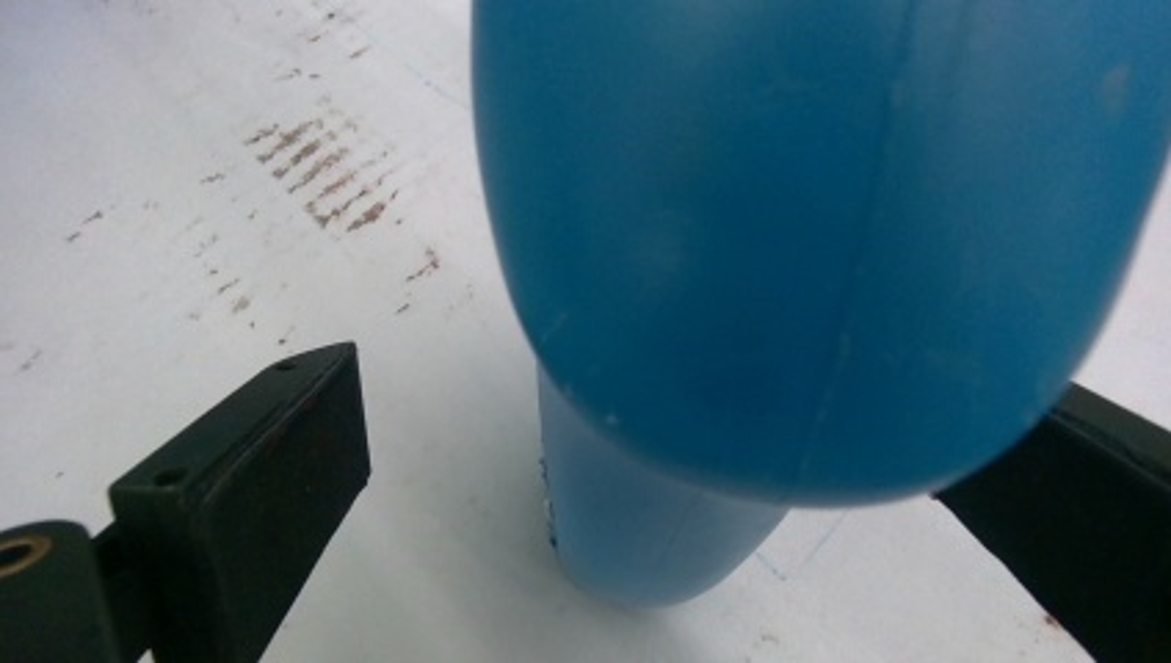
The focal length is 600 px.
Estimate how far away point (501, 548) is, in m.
0.17
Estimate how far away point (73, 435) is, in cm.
18.7
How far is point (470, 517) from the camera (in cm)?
17.6
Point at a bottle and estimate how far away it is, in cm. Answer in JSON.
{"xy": [813, 236], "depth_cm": 3.3}
